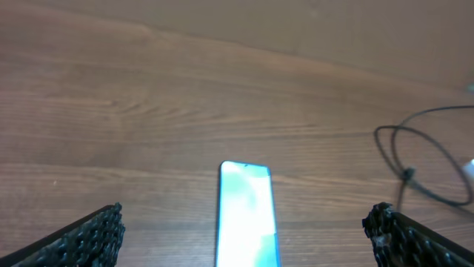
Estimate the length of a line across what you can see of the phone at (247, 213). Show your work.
Physical size ~ 7.6 cm
Endpoints: (218, 213), (274, 213)
Apparent size = 274 - 218 = 56 px
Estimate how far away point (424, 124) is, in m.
0.600
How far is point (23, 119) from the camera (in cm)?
31.5
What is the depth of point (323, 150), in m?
0.436
